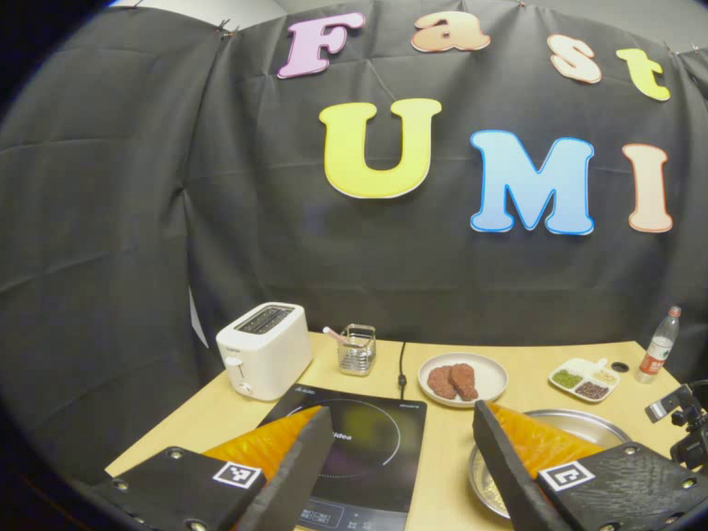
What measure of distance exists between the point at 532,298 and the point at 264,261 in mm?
868

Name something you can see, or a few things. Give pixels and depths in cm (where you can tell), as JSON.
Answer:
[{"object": "cooktop", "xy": [360, 462], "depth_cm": 36.6}, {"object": "pot", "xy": [484, 480]}]

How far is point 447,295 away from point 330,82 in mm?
850

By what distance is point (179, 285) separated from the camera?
92.1cm

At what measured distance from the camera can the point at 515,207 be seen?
2.362 feet

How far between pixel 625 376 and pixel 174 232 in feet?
4.888

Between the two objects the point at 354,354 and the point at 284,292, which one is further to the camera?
the point at 284,292

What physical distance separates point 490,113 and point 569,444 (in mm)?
883

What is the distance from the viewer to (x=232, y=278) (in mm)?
1007

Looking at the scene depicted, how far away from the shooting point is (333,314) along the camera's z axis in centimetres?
95.1

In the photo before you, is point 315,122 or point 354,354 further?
point 315,122

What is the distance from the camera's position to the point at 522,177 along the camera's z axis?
2.272 ft

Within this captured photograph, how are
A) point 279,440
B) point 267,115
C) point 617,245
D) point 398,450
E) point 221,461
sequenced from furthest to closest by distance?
point 267,115 > point 617,245 > point 398,450 > point 279,440 > point 221,461

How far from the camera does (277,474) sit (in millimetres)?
82

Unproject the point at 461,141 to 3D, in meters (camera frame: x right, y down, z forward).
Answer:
(0.287, -0.397, 0.719)

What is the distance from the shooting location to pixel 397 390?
0.631 metres

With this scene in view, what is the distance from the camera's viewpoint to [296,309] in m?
0.738

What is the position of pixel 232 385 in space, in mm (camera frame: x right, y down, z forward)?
(-316, 333, 639)
